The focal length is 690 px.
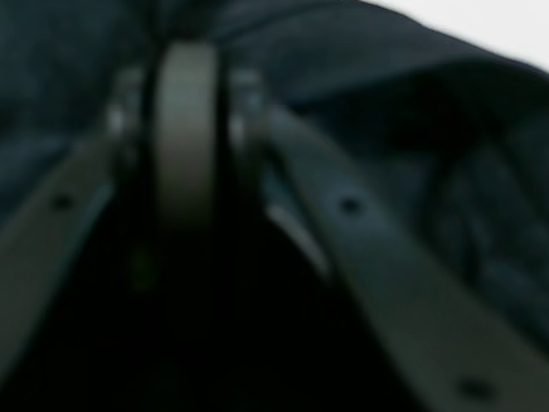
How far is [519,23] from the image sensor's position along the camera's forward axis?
0.528ft

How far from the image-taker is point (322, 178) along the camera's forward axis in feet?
0.30

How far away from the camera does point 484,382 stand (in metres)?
0.06

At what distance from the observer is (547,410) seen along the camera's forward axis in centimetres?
5.8
